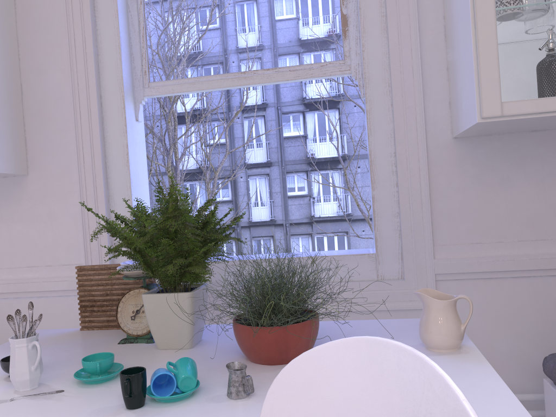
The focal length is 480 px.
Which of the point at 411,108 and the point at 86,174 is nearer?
the point at 411,108

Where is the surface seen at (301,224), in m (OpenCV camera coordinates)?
(0.26, 0.18, 5.30)

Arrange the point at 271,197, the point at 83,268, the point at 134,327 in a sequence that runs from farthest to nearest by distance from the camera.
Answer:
the point at 271,197
the point at 83,268
the point at 134,327

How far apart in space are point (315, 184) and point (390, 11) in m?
3.44

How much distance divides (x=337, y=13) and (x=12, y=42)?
1408 mm

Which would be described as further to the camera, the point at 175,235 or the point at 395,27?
the point at 395,27

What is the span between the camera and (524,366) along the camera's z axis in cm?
182

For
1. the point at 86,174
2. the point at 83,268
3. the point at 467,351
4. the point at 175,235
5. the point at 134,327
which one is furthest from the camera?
the point at 86,174

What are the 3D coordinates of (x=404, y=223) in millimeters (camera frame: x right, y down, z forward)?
(493, 58, 1873)

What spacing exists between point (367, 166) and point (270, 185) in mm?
1079

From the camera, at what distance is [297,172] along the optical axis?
529 centimetres

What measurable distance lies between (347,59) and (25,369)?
5.29 feet

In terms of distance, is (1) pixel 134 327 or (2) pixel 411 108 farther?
(2) pixel 411 108

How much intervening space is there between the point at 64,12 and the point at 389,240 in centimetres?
169

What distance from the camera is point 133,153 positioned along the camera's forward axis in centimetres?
214

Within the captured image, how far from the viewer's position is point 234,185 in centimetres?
541

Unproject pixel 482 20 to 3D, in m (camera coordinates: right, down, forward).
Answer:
(0.61, -0.56, 1.44)

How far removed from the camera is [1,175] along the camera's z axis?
205 centimetres

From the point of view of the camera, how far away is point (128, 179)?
6.86 feet

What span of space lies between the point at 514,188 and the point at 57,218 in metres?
1.88

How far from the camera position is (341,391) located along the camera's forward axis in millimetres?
702

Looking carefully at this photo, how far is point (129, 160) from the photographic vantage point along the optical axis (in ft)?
6.86

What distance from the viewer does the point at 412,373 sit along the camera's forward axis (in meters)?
0.61
